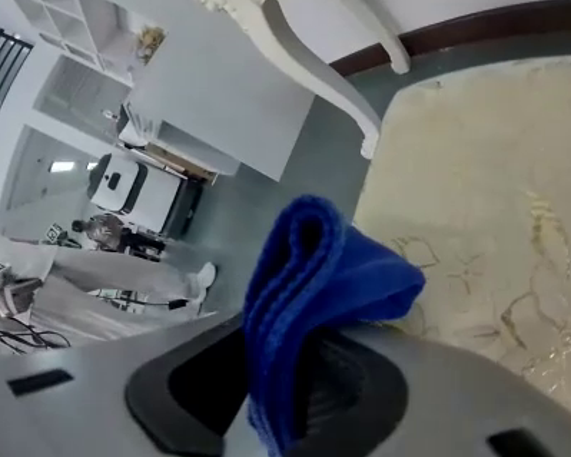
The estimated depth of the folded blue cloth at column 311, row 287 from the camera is 8.0 centimetres.
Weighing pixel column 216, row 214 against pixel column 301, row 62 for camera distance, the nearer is pixel column 301, row 62.
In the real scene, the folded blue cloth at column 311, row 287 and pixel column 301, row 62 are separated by 45.3 centimetres, point to point.
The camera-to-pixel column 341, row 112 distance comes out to 83.5 centimetres.
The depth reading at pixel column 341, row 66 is 81.2 centimetres.
